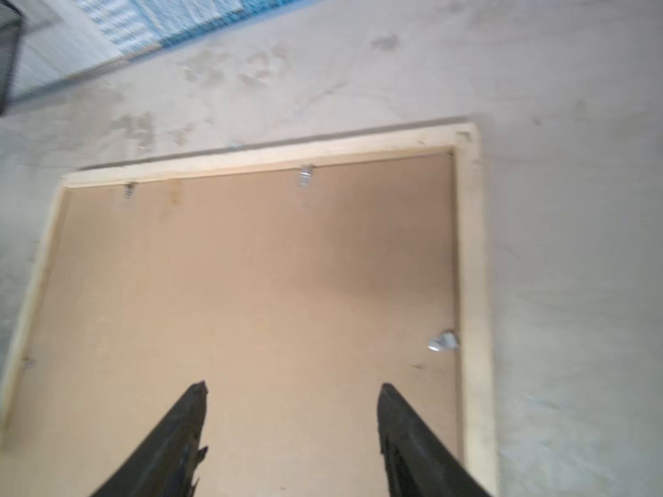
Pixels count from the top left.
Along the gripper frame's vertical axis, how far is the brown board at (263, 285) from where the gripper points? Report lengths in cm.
Down 4.4 centimetres
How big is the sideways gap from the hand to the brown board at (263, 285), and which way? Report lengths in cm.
Left 2.0 centimetres
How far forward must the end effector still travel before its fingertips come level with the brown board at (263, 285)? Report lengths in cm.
Roughly 13.1 centimetres
